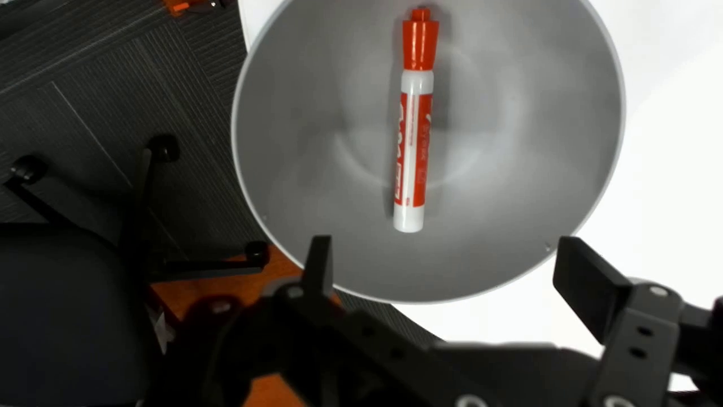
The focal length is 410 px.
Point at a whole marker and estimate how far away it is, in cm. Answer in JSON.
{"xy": [420, 29], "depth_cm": 20.6}
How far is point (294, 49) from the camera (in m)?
0.18
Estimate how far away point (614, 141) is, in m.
0.18
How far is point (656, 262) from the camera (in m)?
0.29
